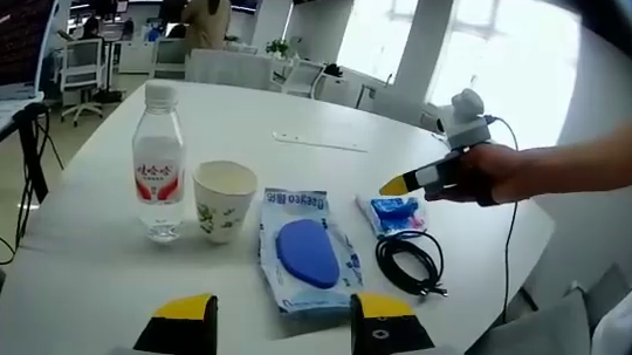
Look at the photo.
**Question:** A list of the two items meant to run from left to right was accidentally written right to left. Which item heads that mistaken list, the small blue packet at pixel (392, 214) or the paper cup?
**Answer:** The small blue packet

**Question:** If a reach ended at the small blue packet at pixel (392, 214) instead of the paper cup, which way must the arm go to fix it, left or right?
**Answer:** Left

**Question:** Judging sizes from this photo as if everything were the same distance away, would you overestimate or underestimate the size of the small blue packet at pixel (392, 214) relative to the paper cup?
**Answer:** Underestimate

